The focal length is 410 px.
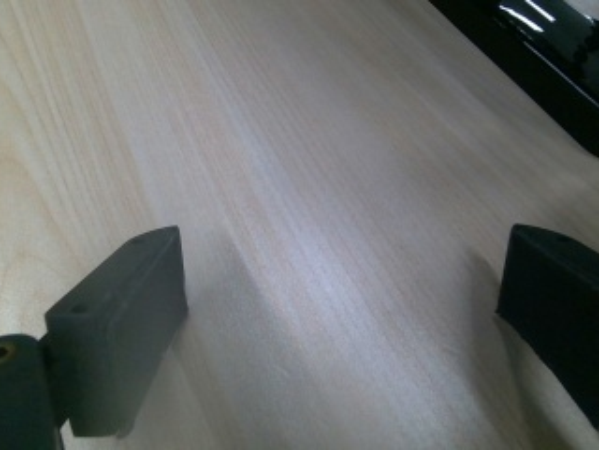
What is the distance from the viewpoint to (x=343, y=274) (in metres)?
0.106

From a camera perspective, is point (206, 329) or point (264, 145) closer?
point (206, 329)

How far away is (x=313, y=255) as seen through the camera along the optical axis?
0.359 feet

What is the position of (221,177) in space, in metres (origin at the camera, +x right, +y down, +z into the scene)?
(-0.023, -0.014, 0.123)

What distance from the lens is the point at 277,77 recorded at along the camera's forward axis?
0.142m

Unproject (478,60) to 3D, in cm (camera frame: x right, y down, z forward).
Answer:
(6.4, -5.8, 14.3)

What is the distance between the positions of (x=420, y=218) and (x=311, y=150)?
0.039 meters

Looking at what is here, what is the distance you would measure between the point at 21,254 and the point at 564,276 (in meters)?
0.130

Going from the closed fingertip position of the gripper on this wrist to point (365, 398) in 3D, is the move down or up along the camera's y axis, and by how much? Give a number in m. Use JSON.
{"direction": "down", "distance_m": 0.033}

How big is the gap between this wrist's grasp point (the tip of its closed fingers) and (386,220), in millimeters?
16

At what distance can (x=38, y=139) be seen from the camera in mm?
133

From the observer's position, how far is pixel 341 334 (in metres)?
0.099

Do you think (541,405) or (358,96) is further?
(358,96)

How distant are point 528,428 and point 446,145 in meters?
0.079

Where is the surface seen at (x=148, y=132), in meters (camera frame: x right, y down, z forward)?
(-0.049, -0.030, 0.133)

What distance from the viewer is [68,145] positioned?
131 mm

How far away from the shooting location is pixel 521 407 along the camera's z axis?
0.294 feet

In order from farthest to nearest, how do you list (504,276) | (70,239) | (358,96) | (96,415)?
(358,96), (70,239), (504,276), (96,415)

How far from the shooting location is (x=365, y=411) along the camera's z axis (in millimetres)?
91

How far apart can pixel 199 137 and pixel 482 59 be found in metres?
0.103

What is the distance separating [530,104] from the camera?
13.2cm

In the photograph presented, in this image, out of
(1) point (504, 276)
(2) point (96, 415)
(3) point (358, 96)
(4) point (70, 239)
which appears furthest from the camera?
(3) point (358, 96)

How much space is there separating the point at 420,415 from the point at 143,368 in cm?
6.0

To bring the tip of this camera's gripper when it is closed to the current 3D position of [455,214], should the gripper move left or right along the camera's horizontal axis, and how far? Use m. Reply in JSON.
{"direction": "right", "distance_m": 0.033}

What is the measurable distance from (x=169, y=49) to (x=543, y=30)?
130mm

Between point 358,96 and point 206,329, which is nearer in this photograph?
point 206,329

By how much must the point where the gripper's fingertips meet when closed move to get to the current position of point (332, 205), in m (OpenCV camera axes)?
(-0.001, -0.012, 0.005)
